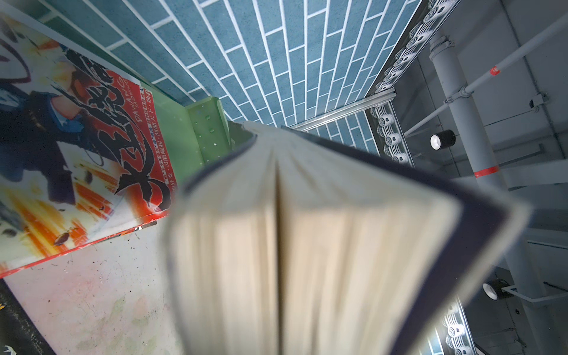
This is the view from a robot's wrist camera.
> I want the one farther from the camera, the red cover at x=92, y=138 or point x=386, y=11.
Point x=386, y=11.
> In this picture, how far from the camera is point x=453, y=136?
Roughly 2.059 m.
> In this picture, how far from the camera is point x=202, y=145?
Roughly 0.489 m.
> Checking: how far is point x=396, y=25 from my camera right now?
Roughly 0.453 m.
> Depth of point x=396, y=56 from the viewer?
Roughly 0.578 m.
